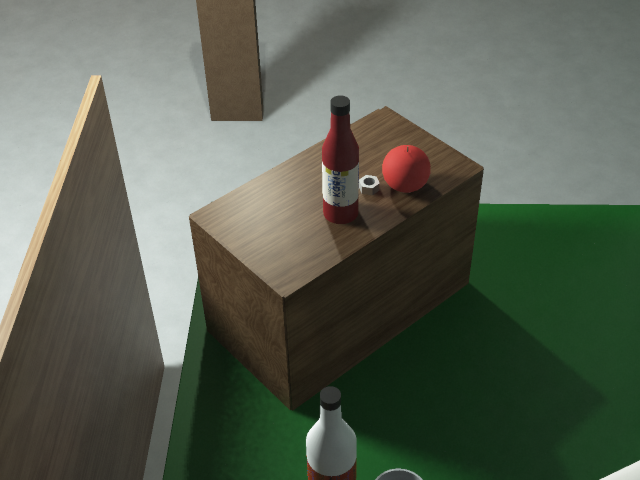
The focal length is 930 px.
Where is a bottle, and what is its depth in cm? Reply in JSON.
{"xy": [331, 442], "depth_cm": 136.1}
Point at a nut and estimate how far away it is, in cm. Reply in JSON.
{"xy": [369, 185], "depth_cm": 161.8}
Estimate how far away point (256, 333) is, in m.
1.61
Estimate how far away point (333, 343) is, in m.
1.64
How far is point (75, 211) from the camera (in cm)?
169.9
